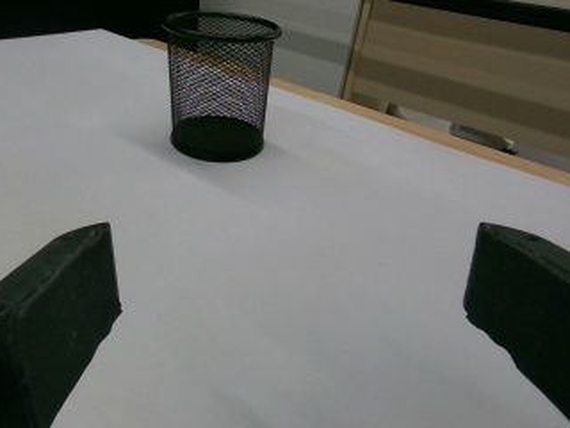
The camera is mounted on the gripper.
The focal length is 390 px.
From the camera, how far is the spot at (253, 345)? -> Maybe 0.179 m.
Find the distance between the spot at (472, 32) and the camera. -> The spot at (472, 32) sits about 1.240 m away.
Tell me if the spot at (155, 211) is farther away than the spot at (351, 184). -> no
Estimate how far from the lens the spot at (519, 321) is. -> Approximately 0.083 m.
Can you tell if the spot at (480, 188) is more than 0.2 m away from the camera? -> yes
